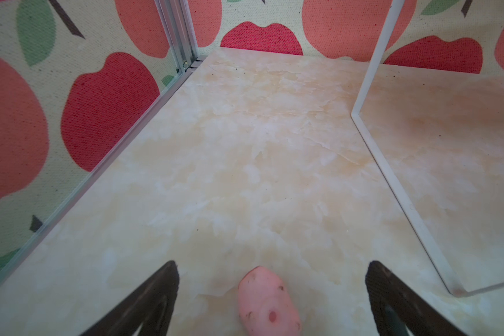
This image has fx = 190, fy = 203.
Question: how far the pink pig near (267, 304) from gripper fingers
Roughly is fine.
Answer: 0.04 m

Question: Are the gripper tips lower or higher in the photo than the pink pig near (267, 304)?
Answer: higher

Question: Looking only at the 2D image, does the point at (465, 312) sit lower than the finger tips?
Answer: yes

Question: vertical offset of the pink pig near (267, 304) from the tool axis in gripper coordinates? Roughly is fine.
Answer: 0.04 m down

